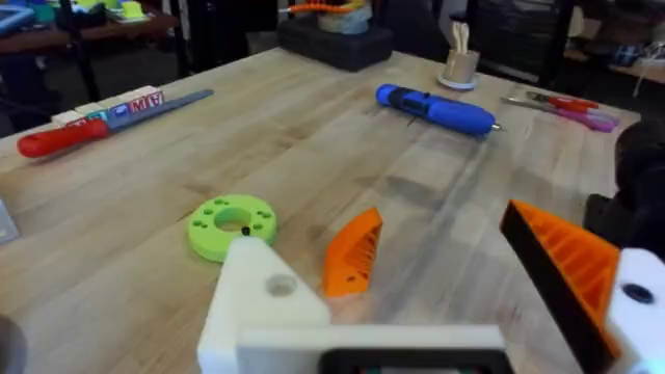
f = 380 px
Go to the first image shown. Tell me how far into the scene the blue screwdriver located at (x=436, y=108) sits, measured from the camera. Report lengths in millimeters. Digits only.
621
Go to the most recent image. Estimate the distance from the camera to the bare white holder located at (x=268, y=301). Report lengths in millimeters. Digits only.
103
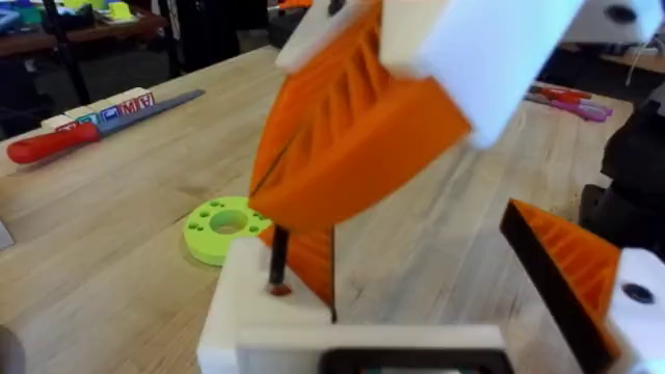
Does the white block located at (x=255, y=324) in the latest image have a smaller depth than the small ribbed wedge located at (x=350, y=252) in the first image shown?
Yes.
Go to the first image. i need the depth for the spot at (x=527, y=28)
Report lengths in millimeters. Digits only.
1492
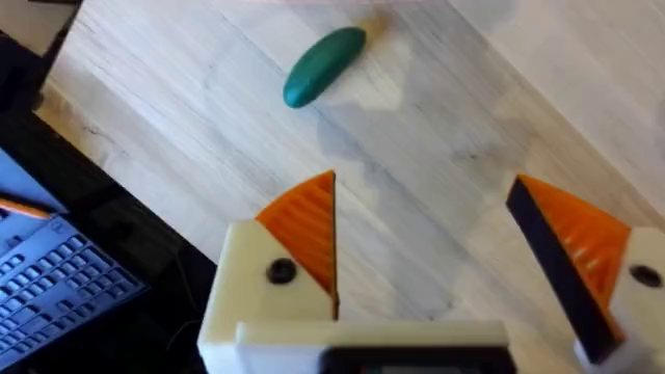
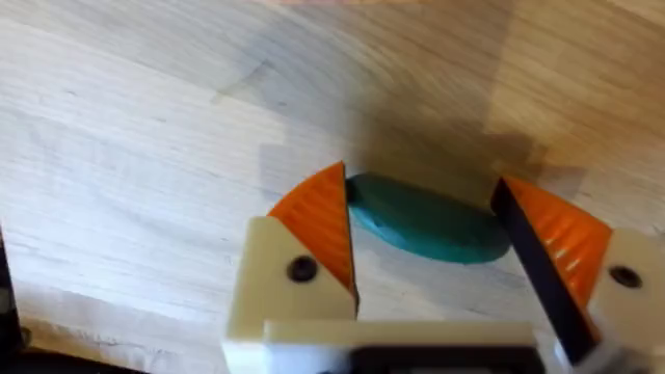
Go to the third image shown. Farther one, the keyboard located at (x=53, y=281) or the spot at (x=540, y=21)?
keyboard located at (x=53, y=281)
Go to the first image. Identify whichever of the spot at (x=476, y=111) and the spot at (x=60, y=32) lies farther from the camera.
spot at (x=60, y=32)
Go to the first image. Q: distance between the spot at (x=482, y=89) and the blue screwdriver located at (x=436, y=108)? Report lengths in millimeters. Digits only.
237
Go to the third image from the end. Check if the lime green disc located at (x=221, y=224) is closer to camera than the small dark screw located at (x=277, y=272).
No.
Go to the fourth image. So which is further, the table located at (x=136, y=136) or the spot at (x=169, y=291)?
spot at (x=169, y=291)
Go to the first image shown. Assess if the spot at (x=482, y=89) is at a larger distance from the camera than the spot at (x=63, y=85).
No.
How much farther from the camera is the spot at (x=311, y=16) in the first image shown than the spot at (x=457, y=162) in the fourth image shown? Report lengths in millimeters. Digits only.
730
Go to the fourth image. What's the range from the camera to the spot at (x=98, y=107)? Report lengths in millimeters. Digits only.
175
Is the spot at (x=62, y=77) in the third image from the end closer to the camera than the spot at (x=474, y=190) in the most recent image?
No.
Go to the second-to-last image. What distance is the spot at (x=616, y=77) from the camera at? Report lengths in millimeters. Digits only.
320
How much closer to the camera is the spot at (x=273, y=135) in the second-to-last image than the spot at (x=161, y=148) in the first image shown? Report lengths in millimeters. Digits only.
140
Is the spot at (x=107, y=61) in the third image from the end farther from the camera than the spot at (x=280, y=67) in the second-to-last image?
Yes.
